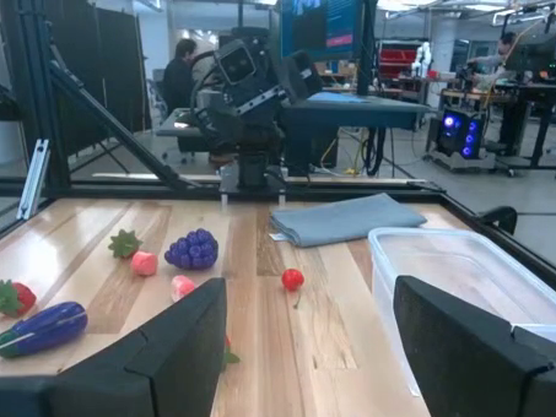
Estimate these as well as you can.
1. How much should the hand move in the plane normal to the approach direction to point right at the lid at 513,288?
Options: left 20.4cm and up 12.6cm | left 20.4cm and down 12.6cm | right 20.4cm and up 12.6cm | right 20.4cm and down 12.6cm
right 20.4cm and down 12.6cm
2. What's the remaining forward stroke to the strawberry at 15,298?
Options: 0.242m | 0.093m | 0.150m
0.242m
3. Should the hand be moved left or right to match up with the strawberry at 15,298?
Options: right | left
left
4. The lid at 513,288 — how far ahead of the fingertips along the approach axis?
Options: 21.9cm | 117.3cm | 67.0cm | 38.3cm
21.9cm
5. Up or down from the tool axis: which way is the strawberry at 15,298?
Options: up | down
down
